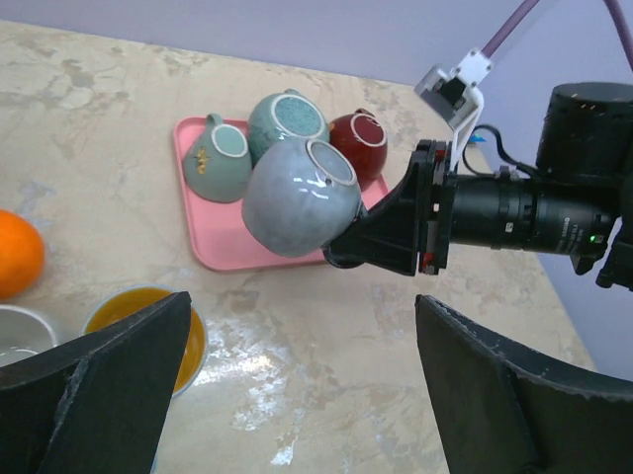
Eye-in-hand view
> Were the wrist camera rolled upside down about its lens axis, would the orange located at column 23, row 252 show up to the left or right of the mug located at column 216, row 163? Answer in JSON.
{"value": "right"}
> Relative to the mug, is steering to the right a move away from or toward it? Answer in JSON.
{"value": "away from"}
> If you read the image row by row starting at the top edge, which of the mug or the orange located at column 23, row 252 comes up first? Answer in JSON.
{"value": "the mug"}
